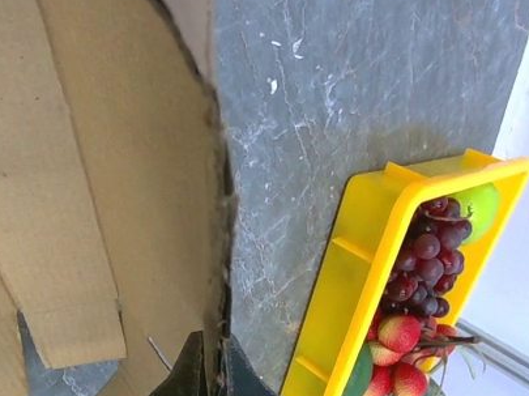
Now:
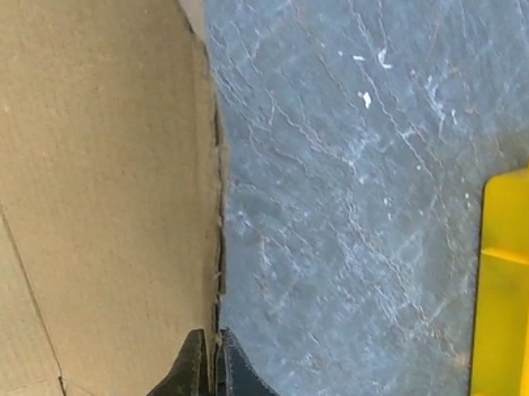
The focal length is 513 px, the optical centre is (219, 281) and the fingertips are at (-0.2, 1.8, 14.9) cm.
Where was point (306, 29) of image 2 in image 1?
[236, 2]
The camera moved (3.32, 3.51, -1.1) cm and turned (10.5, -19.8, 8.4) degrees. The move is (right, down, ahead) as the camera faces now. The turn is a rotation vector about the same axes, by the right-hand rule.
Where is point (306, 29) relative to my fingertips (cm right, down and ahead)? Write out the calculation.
In image 1: (236, 2)
Lens distortion: small
Without the rotation = (236, 2) rotated by (-10.5, 19.8, -8.4) degrees = (379, 90)
Parallax in x = 379 - 306 = 73 px
Pixels from centre = 379 - 219 = 160 px
Depth = (focal length × move right - pixels from centre × move ahead) / parallax = (513 × 3.32 - 160 × (-1.1)) / 73 = (1703.16 - (-176)) / 73 = 1879.16 / 73 = 25.7 cm
Right of the camera = (x - centre x) × depth / focal length = (306 - 219) × 25.7 / 513 = 4.4 cm
Down from the camera = (y - centre y) × depth / focal length = (29 - 281) × 25.7 / 513 = -12.6 cm
From the fingertips = (right, down, depth) - fingertips = (4.4, -12.6, 25.7) - (-0.2, 1.8, 14.9) = (4.6, -14.4, 10.8) cm
Between the fingers? no
